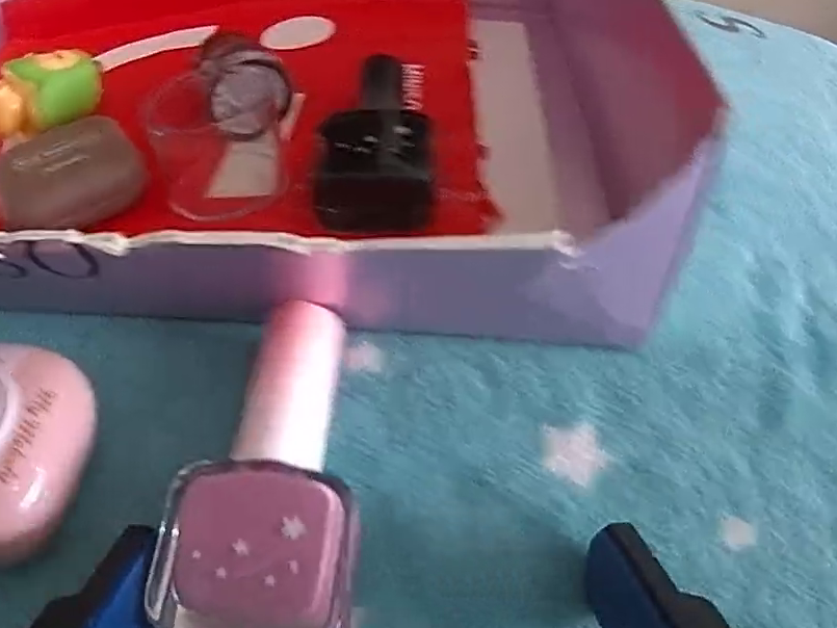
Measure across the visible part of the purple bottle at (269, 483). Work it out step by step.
True span ≈ 2.9 cm
Edge pixels: (178, 475), (348, 490)
Apparent span = √((348 - 178)² + (490 - 475)²) = 171 px
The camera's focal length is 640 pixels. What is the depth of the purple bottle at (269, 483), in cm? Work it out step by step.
Distance from the camera = focal length · true span / apparent span = 640 · 2.9 / 171 = 10.9 cm
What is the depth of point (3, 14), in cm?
27.1
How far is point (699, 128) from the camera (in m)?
0.106
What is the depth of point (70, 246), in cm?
12.1
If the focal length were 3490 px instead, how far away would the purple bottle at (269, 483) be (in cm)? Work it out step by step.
Distance from the camera = focal length · true span / apparent span = 3490 · 2.9 / 171 = 59.2 cm
